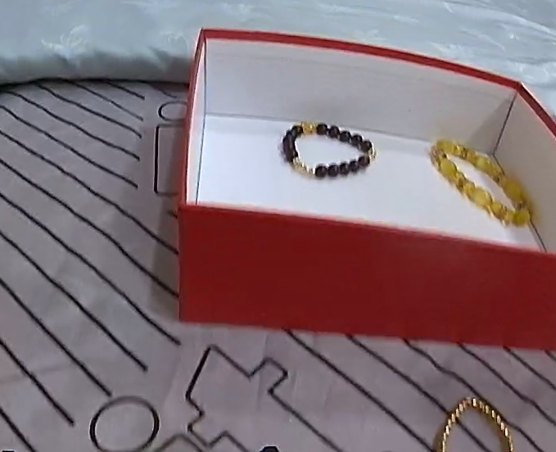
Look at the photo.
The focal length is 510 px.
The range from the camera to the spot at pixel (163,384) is 186 mm.
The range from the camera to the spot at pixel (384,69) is 324 mm.
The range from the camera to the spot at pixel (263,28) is 387 mm.
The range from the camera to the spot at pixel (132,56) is 338 mm.
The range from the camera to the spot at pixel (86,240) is 235 mm.
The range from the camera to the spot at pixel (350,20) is 435 mm.
